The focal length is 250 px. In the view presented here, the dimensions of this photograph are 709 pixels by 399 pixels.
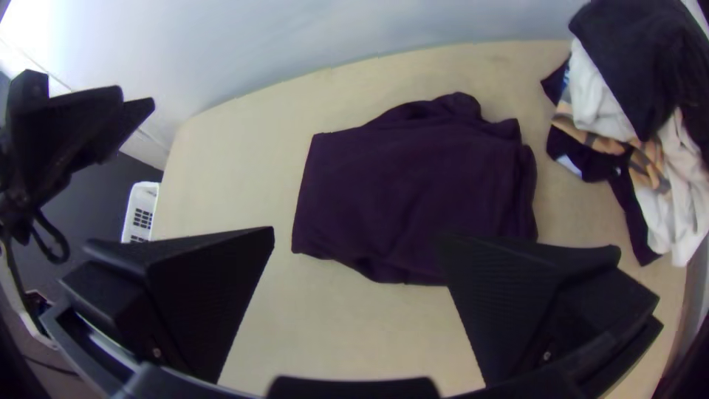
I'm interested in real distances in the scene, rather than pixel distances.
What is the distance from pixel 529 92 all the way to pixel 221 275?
0.375 meters

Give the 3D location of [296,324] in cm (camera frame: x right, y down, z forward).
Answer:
(-8.3, 21.8, 30.2)

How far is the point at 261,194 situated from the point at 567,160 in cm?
45.2

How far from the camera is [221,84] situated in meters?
0.558

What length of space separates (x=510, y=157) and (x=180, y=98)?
0.807m

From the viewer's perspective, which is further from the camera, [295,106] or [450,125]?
[295,106]

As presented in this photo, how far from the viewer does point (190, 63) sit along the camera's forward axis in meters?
0.480

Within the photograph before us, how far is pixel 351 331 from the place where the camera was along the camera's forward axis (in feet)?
0.887

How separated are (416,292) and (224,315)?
0.798 feet

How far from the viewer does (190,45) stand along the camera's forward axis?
42.7 centimetres

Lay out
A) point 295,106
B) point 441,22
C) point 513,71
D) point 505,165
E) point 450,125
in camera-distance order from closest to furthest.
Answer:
1. point 505,165
2. point 450,125
3. point 513,71
4. point 441,22
5. point 295,106

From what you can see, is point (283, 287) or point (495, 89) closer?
point (495, 89)

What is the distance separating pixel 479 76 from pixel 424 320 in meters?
0.328

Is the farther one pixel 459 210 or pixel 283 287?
pixel 283 287

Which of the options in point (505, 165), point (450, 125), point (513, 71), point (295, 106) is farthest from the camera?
point (295, 106)

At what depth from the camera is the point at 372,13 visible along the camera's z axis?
14.54 inches

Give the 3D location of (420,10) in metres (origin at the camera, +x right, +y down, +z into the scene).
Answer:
(0.108, -0.263, 0.351)

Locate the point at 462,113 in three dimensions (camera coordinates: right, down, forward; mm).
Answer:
(119, -62, 259)

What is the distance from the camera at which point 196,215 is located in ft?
1.585

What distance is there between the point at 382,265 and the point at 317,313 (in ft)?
0.390

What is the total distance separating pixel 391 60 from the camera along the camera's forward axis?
39.4cm

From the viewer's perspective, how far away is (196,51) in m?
0.446

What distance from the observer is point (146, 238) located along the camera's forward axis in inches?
32.62
